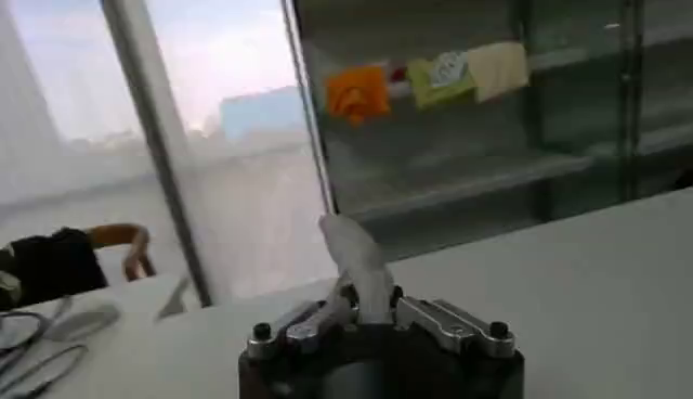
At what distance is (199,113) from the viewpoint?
5.248 ft

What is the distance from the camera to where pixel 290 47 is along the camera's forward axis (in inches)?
58.69

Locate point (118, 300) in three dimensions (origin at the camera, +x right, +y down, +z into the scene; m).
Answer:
(-0.444, 0.188, 0.687)

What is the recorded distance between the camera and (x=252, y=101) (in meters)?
1.600

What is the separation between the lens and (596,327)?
15.14 inches

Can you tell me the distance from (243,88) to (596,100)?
1370 millimetres

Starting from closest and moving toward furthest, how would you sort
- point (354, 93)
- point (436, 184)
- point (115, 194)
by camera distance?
point (354, 93) → point (436, 184) → point (115, 194)

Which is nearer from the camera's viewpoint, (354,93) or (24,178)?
(354,93)

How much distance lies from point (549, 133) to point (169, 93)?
1629mm

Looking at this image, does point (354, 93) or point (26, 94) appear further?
point (26, 94)

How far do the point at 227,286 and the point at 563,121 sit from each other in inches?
65.78

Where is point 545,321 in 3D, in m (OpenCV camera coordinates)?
(0.229, 0.136, 0.411)

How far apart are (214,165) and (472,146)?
1.172m

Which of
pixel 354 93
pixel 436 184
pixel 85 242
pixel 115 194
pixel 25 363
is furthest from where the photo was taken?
pixel 115 194

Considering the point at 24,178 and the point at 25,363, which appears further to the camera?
the point at 24,178

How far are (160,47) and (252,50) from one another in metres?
0.391

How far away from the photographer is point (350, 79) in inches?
41.68

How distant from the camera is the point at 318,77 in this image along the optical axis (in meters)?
1.431

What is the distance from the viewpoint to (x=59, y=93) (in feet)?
5.034

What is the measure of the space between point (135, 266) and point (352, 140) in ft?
3.013

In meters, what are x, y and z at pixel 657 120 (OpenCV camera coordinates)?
(1.364, -0.365, 1.559)

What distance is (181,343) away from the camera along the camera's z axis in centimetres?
50.9

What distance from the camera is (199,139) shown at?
5.343ft
